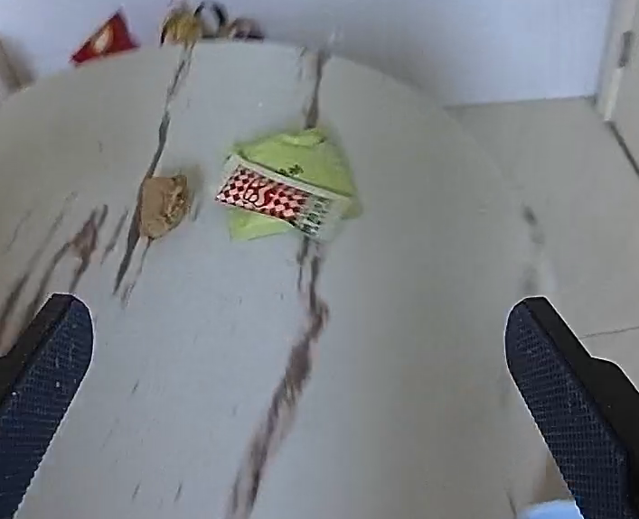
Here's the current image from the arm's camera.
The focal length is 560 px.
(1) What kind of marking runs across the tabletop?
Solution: Brown and grey marble-like veins streak across its pale surface.
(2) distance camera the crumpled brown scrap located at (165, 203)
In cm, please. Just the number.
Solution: 32.0
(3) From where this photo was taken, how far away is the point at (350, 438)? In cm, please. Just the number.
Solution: 22.5
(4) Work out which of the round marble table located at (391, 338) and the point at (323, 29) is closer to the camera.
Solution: round marble table located at (391, 338)
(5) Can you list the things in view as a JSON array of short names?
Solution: ["round table", "green packet", "red and white checked packet", "crumpled brown object", "red packet", "rolls that look like tape", "two dark gripper fingers"]
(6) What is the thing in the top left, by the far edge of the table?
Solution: A small red packet
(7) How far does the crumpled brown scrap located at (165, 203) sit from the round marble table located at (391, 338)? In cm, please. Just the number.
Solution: 15.5
